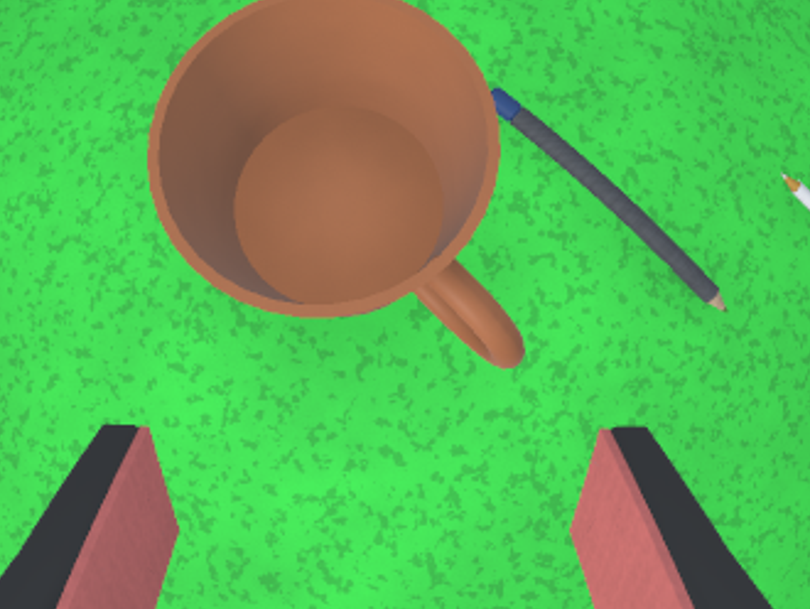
> How far left/right must the TCP travel to sit in line with the surface at (656, 30)? No need to be exact. Use a full sentence.
The TCP must translate sideways to align with the surface at (656, 30), by 13cm right.
> How far left/right must the TCP travel to sit in line with the pen at (607, 195)? No need to be exact. Use a full sentence.
The TCP must translate sideways to align with the pen at (607, 195), by 9cm right.
> to reach the mug at (332, 163) do the jaws go right? Answer yes or no.
no
> Along the viewing direction, how far away is the mug at (332, 163)? No need to be exact. Use a full sentence.
Measured from the camera, the mug at (332, 163) is 21cm away.
> how far forward must the claw go to be level with the pen at (607, 195)
No need to be exact. Use a full sentence.
Along where the gripper points, the separation between its tips and the pen at (607, 195) is 16cm.
> How far does the hand need to go straight ahead to be even with the surface at (656, 30)? No need to be exact. Use a full sentence.
For the fingertips to be even with the surface at (656, 30), the arm must advance 20cm.
